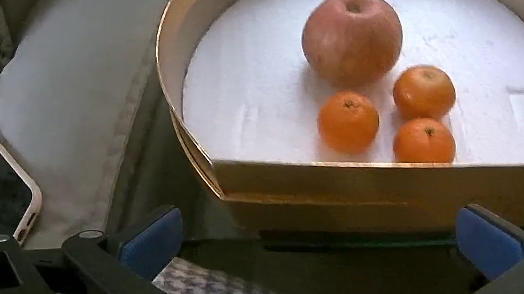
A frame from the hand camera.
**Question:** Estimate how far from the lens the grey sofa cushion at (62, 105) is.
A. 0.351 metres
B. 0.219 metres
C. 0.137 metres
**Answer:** A. 0.351 metres

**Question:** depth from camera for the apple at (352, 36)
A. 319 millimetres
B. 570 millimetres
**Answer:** A. 319 millimetres

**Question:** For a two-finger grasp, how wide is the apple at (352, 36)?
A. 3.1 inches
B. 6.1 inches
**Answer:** A. 3.1 inches

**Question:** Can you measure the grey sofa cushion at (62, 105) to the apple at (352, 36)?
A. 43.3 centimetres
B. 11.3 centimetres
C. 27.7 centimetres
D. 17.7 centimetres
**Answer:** C. 27.7 centimetres

